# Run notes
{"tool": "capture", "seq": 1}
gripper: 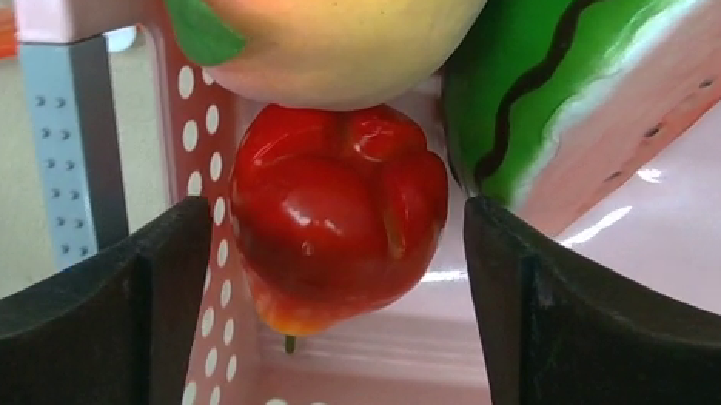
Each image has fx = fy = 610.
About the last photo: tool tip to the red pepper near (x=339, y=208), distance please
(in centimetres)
0.8
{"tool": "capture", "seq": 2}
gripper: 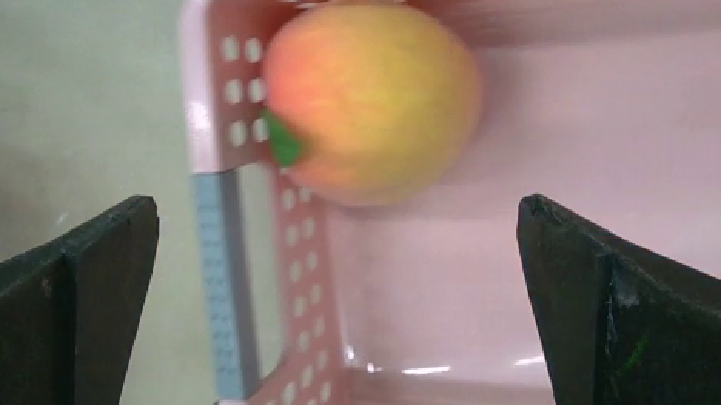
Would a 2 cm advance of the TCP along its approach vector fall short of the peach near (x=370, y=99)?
yes
